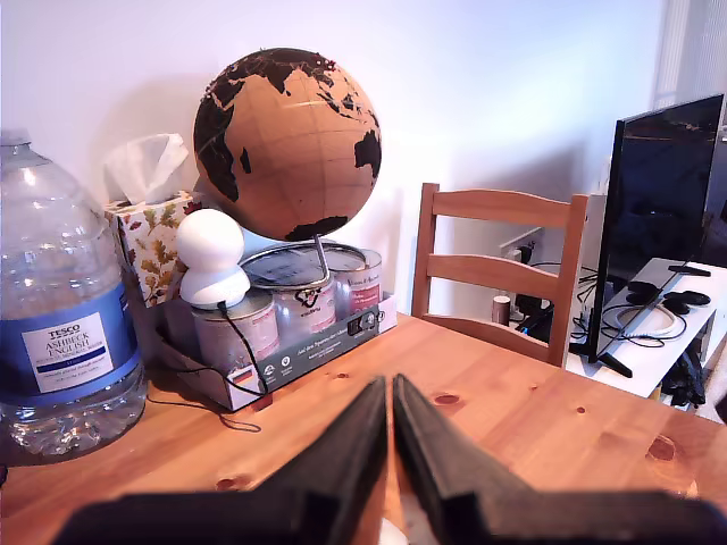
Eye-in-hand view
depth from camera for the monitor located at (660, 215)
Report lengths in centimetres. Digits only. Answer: 151
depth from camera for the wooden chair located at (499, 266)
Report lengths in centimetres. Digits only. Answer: 105
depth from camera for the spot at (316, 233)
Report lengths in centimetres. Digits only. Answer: 69
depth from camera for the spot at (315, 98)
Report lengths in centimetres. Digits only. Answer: 60
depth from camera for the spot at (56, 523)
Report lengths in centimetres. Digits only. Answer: 49
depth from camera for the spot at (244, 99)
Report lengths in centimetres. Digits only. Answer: 59
